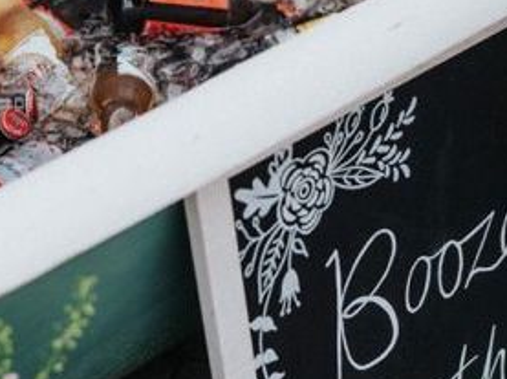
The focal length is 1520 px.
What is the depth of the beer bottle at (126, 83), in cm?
199.7
